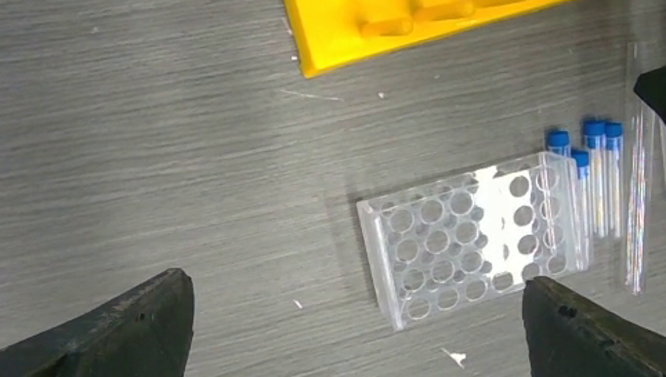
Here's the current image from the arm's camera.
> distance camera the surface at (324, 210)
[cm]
36.5
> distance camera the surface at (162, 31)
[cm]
32.6
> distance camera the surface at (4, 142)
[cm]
32.1
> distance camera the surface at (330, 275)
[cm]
37.4
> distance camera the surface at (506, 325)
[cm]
41.0
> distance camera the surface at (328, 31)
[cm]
32.9
